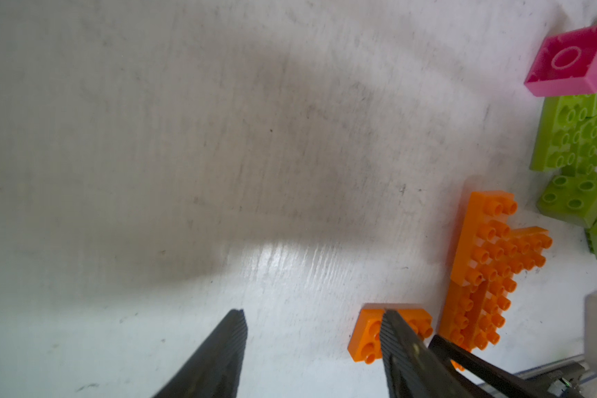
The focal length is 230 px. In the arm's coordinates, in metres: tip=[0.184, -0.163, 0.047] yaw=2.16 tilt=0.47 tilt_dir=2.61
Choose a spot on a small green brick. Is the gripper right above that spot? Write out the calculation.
Small green brick: at (573, 199)
Spot straight below the gripper: (285, 272)
Offset right in the image: about 0.233 m
Offset up in the image: about 0.016 m
Image right, in the arm's axes = (cos(yaw), sin(yaw)) = (cos(2.16), sin(2.16)) = (-0.556, 0.831)
Image up, in the arm's axes = (-sin(yaw), cos(yaw)) = (-0.831, -0.556)
Move = offset right * image right + offset up * image up = 0.233 * (-0.556, 0.831) + 0.016 * (-0.831, -0.556) = (-0.143, 0.185) m
New position = tip + move = (0.184, -0.163) + (-0.143, 0.185) = (0.041, 0.022) m
Distance to move = sqrt((-0.143)^2 + 0.185^2) = 0.234 m
Lined up (within 0.02 m)? 0.234 >= 0.02, so no
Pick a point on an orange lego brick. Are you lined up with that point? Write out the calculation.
Orange lego brick: at (486, 231)
Spot straight below the gripper: (285, 272)
Offset right in the image: about 0.130 m
Offset up in the image: about 0.008 m
Image right, in the arm's axes = (cos(yaw), sin(yaw)) = (cos(2.16), sin(2.16)) = (-0.556, 0.831)
Image up, in the arm's axes = (-sin(yaw), cos(yaw)) = (-0.831, -0.556)
Move = offset right * image right + offset up * image up = 0.130 * (-0.556, 0.831) + 0.008 * (-0.831, -0.556) = (-0.079, 0.104) m
New position = tip + move = (0.184, -0.163) + (-0.079, 0.104) = (0.105, -0.059) m
Distance to move = sqrt((-0.079)^2 + 0.104^2) = 0.131 m
Lined up (within 0.02 m)? 0.131 >= 0.02, so no
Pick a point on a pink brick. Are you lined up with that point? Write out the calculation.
Pink brick: at (575, 56)
Spot straight below the gripper: (285, 272)
Offset right in the image: about 0.182 m
Offset up in the image: about 0.110 m
Image right, in the arm's axes = (cos(yaw), sin(yaw)) = (cos(2.16), sin(2.16)) = (-0.556, 0.831)
Image up, in the arm's axes = (-sin(yaw), cos(yaw)) = (-0.831, -0.556)
Move = offset right * image right + offset up * image up = 0.182 * (-0.556, 0.831) + 0.110 * (-0.831, -0.556) = (-0.193, 0.090) m
New position = tip + move = (0.184, -0.163) + (-0.193, 0.090) = (-0.009, -0.073) m
Distance to move = sqrt((-0.193)^2 + 0.090^2) = 0.213 m
Lined up (within 0.02 m)? 0.213 >= 0.02, so no
